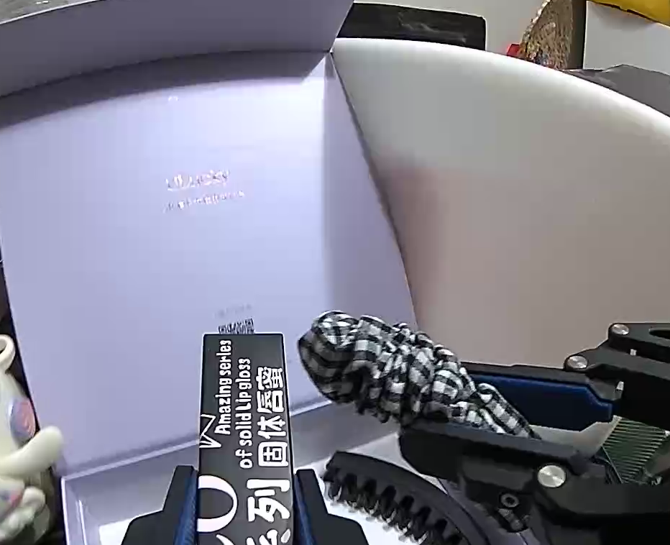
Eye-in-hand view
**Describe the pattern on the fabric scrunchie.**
The scrunchie has a black and white checked gingham pattern.

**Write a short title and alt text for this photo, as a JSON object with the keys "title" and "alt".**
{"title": "Grippers at an Open Gift Box", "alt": "One gripper holds a black lip gloss box while another holds a scrunchie, in front of an open lilac gift box."}

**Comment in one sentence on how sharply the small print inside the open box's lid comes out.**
The small print inside the lid is faint and blurry, so most of it can't be read clearly.

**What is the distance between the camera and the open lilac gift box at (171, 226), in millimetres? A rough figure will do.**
Approximately 220 millimeters.

